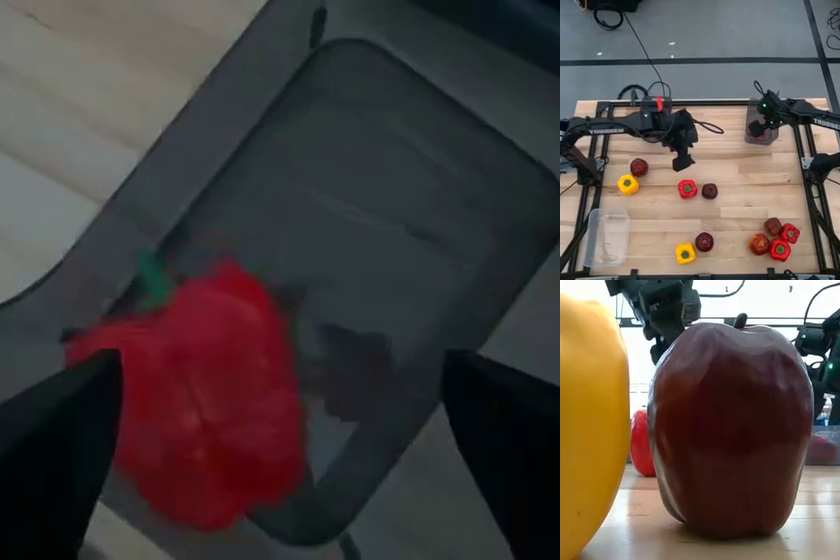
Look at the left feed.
Project the fingertip-to-red pepper at (198, 395) vector onto the approach axis: how long is it? (in centimetres) Leave out the unit. 1.4
What's the left-right, up-down, front-back correction to get the jaws on the grey bin at (421, 202)? (in centimetres) right 5.9, up 1.7, forward 9.7
Where does the red pepper at (198, 395) sit laterally compared with the fingertips? (in centimetres) left 2.1
